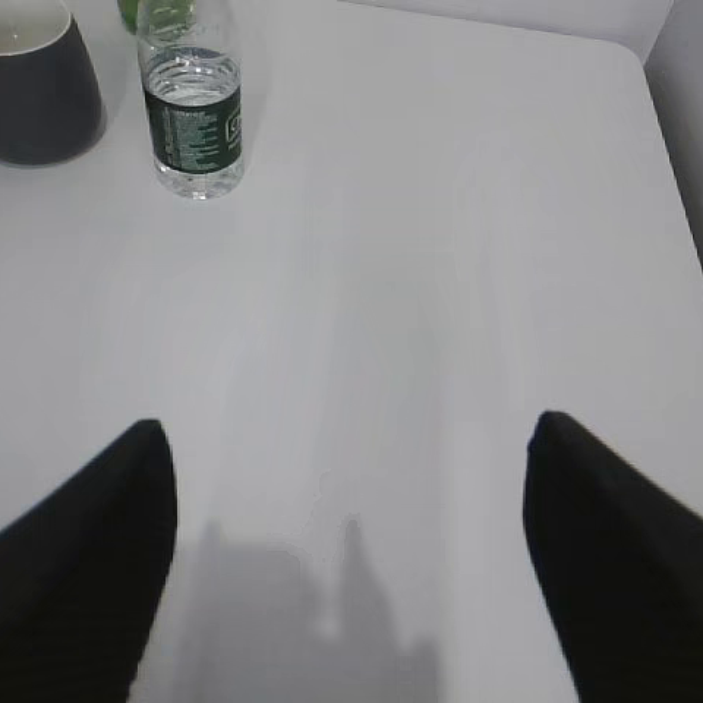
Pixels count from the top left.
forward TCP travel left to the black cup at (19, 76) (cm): 34.4
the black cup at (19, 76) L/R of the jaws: left
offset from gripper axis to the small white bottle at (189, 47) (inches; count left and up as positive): 3.4, 1.9
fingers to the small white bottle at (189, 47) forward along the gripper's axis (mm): 329
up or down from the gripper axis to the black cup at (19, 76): up
